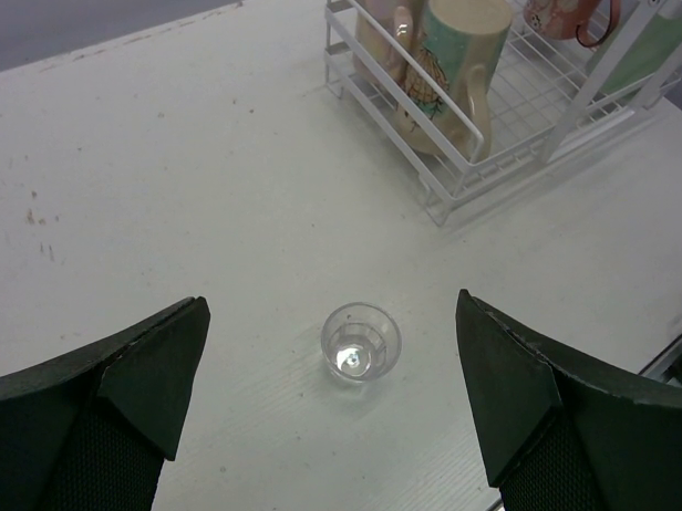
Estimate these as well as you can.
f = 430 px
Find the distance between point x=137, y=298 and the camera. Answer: Point x=137, y=298 sits about 41.3 cm away.
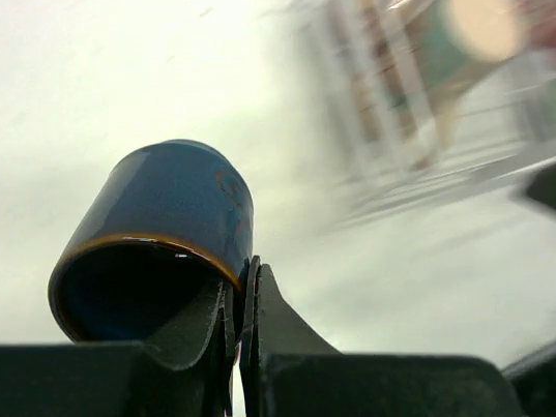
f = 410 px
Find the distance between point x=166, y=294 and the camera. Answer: Point x=166, y=294 sits about 15.6 cm away.
